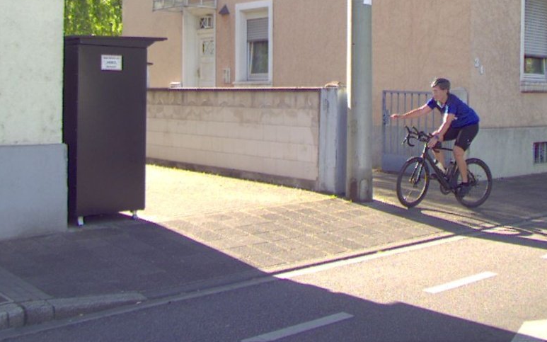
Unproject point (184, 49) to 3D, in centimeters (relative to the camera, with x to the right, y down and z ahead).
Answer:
(-237, -310, 1831)

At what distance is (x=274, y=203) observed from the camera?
899 cm

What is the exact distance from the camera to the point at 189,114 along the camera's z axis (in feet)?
41.0

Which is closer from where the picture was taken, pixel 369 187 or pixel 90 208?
pixel 90 208

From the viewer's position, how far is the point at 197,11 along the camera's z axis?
18.2 m

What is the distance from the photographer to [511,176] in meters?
12.7

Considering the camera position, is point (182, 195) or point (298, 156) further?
point (298, 156)

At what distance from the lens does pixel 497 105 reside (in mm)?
12791

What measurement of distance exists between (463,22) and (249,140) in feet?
14.1

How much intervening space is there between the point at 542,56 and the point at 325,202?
26.2 ft

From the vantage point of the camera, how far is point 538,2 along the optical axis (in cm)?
1394

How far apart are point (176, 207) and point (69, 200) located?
5.14 ft

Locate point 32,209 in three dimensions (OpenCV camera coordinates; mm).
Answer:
(-2386, 367, 6905)

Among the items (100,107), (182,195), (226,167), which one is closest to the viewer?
(100,107)

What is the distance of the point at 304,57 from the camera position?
1510cm

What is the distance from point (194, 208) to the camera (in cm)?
848

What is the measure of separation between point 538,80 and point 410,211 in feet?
19.2

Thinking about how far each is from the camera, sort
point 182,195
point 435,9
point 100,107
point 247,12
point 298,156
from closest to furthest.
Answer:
point 100,107
point 182,195
point 298,156
point 435,9
point 247,12

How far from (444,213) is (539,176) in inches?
178

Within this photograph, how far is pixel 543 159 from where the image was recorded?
13969mm

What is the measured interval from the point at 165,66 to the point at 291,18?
5.04 metres

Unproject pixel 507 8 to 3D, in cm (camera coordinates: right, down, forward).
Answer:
(427, -286, 1286)

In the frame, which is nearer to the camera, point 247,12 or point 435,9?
point 435,9
